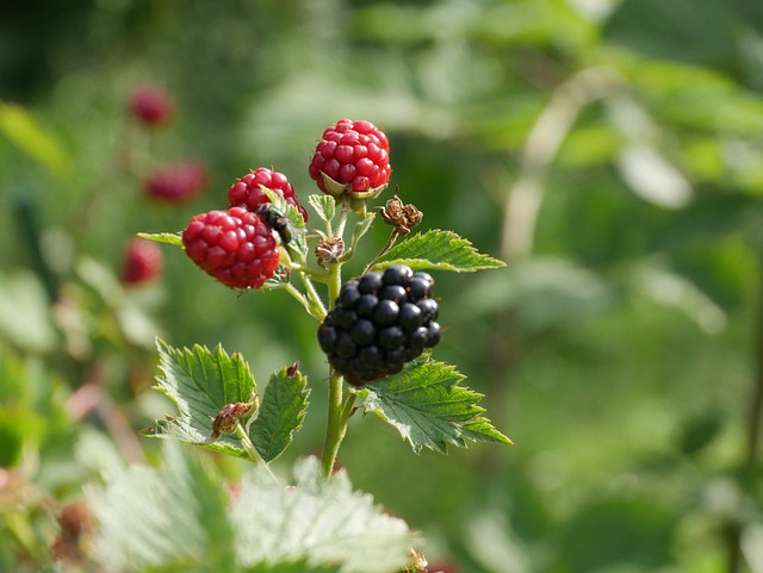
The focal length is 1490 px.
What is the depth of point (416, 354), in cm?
24.3
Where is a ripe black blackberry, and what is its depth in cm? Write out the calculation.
Location: (380, 323)
Opposite edges: (332, 366), (432, 278)
Apparent size = √((432 - 332)² + (366 - 278)²) = 133 px
Actual size ≈ 2.1 cm
Depth = focal length · actual size / apparent size = 1490 · 2.1 / 133 = 23.5 cm
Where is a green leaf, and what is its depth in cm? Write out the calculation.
Location: (429, 406)
Opposite edges: (351, 388), (510, 441)
Apparent size = √((510 - 351)² + (441 - 388)²) = 168 px
Actual size ≈ 2.7 cm
Depth = focal length · actual size / apparent size = 1490 · 2.7 / 168 = 23.9 cm
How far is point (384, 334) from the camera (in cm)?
23.5
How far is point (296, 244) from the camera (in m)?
0.24
